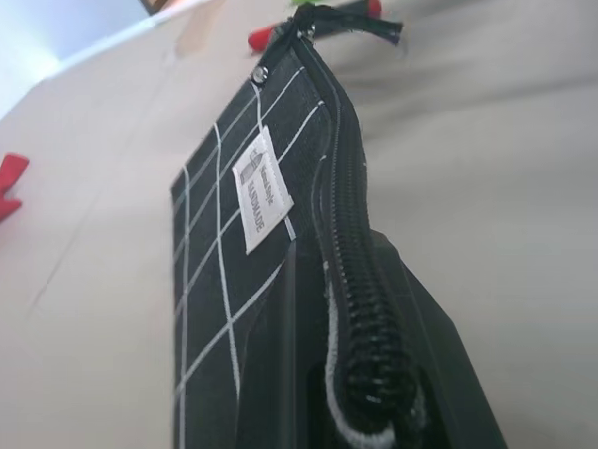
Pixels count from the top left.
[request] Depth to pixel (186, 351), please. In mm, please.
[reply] The depth is 168 mm.
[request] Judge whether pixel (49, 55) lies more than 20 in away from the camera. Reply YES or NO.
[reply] YES
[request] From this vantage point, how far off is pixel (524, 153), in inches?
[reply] 6.6 in.
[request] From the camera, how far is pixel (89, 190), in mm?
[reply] It's about 341 mm away.
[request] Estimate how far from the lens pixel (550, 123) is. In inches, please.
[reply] Depth: 6.7 in.
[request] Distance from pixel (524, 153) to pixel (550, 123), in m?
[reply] approx 0.021 m
